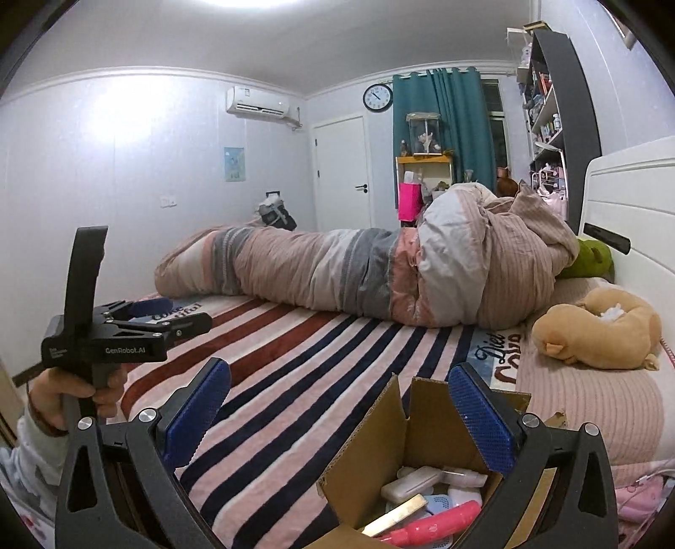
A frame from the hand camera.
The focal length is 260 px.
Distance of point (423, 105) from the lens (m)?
Along the camera's viewing axis, point (423, 105) is 2.333 m out.
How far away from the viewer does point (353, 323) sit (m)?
The distance between the lens and point (353, 323) is 0.756 m.
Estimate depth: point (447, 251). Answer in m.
The z-distance from the camera to point (447, 251) is 0.567 m.
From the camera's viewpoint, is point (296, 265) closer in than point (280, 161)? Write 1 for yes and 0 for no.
1
